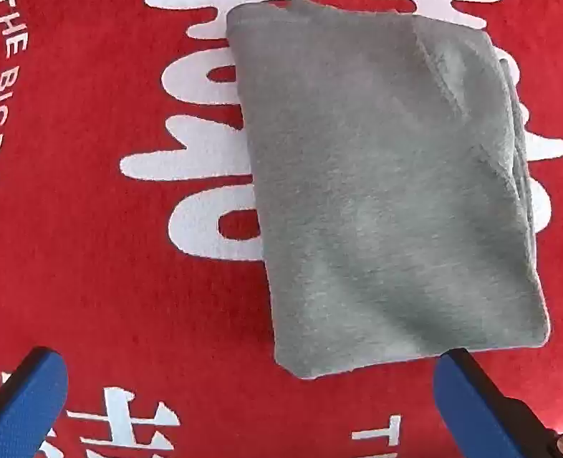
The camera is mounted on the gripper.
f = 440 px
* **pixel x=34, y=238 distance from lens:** 0.349 meters
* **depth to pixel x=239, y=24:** 0.352 meters
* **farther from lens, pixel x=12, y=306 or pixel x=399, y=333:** pixel x=12, y=306
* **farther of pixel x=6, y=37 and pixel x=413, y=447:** pixel x=6, y=37
